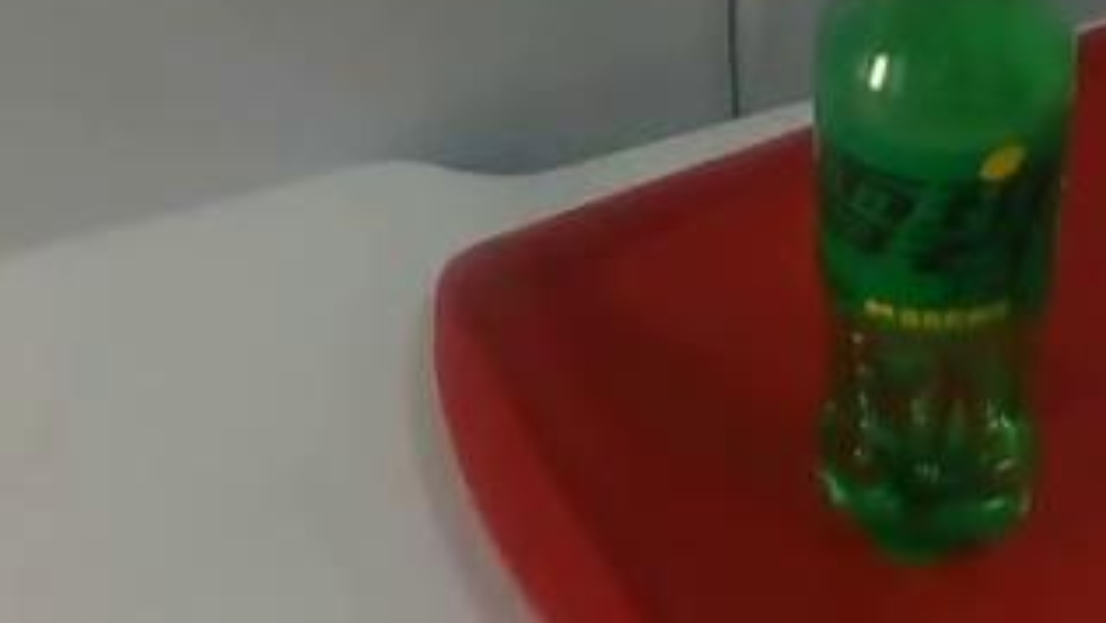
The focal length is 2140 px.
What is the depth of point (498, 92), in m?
0.732
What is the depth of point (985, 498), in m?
0.584
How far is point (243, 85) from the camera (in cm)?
68.6
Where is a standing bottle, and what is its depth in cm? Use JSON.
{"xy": [943, 211], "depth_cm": 49.7}
